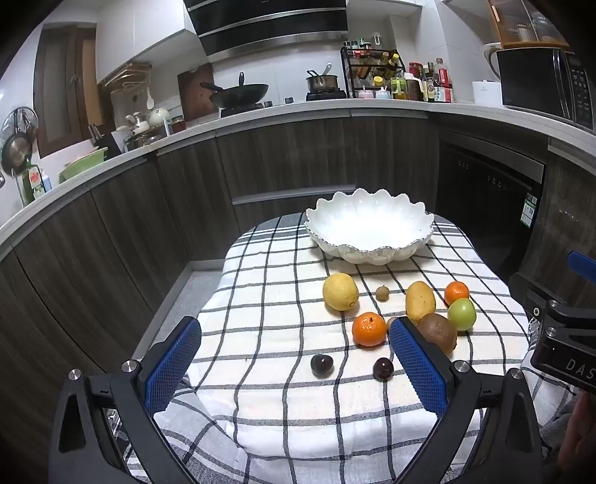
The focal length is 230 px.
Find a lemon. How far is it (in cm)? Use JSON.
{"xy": [340, 291], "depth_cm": 32.6}
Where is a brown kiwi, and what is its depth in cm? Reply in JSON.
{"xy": [435, 328], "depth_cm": 23.3}
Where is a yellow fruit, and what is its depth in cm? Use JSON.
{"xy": [421, 303], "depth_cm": 29.2}
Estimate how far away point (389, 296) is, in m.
0.357
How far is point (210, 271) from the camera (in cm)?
132.6
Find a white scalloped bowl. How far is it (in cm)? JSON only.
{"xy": [361, 227], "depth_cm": 54.9}
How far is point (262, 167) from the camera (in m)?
0.964
